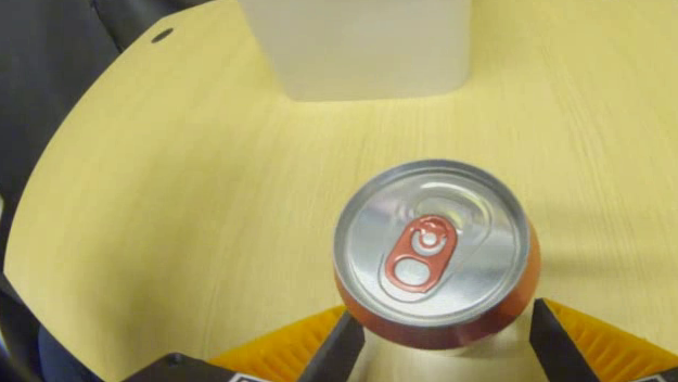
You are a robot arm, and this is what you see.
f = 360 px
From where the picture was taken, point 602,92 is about 21.7 centimetres away.
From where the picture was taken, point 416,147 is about 23.7 centimetres away.
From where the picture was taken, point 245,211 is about 24.8 centimetres away.
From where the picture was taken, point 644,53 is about 22.9 centimetres away.
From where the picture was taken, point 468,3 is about 19.9 centimetres away.
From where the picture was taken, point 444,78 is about 25.3 centimetres away.
